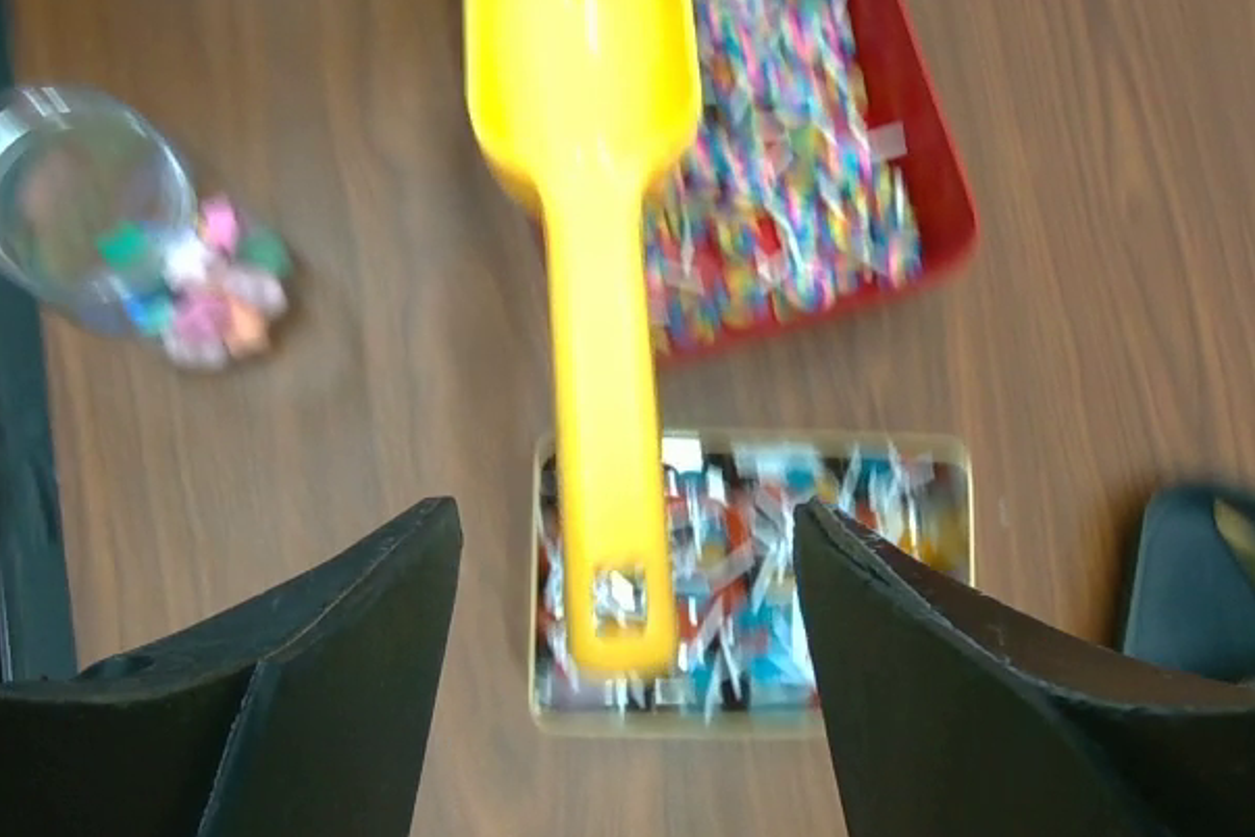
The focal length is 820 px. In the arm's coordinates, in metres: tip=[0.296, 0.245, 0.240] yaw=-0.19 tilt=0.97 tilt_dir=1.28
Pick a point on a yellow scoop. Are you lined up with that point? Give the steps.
Yellow scoop: pixel (583, 90)
Spot straight below the gripper: (610, 512)
Offset right in the image ≈ -0.003 m
Offset up in the image ≈ 0.107 m
Image right, in the arm's axes = (cos(yaw), sin(yaw)) = (cos(-0.19), sin(-0.19)) = (0.982, -0.189)
Image up, in the arm's axes = (-sin(yaw), cos(yaw)) = (0.189, 0.982)
Move = offset right · image right + offset up · image up = -0.003 · (0.982, -0.189) + 0.107 · (0.189, 0.982) = (0.017, 0.106) m
Target = tip + move = (0.296, 0.245) + (0.017, 0.106) = (0.313, 0.351) m
Length of the move = √(0.017² + 0.106²) = 0.107 m
Lined up (within 0.02 m)? 0.107 ≥ 0.02, so no
